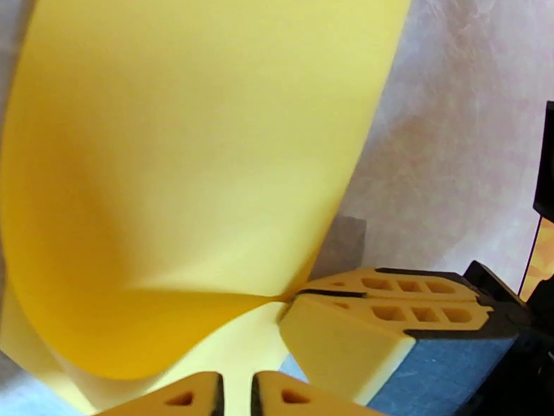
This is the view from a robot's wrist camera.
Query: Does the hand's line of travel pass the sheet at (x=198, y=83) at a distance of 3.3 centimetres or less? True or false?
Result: false
